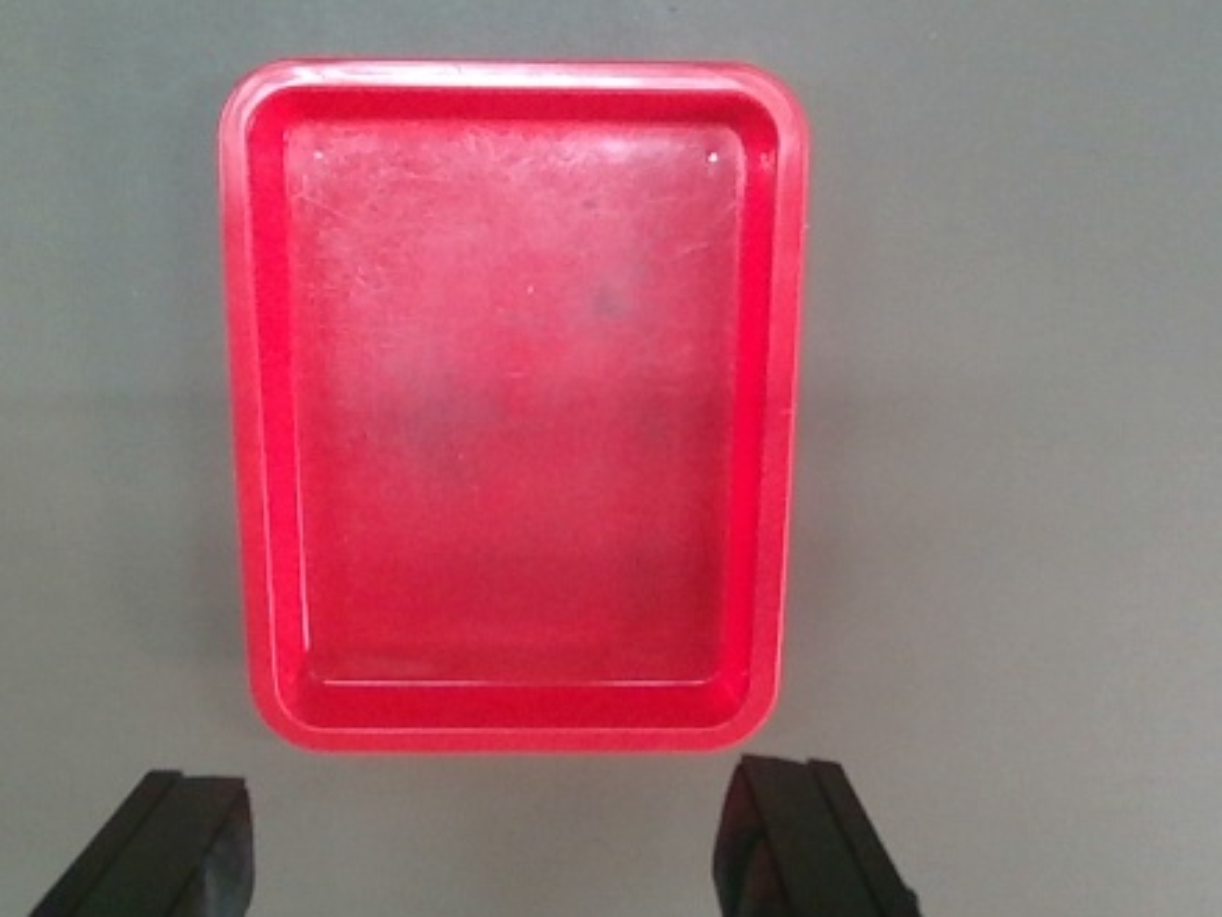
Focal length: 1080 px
the red tray width estimate: 10.3 in
the red tray z distance from camera: 21.0 in
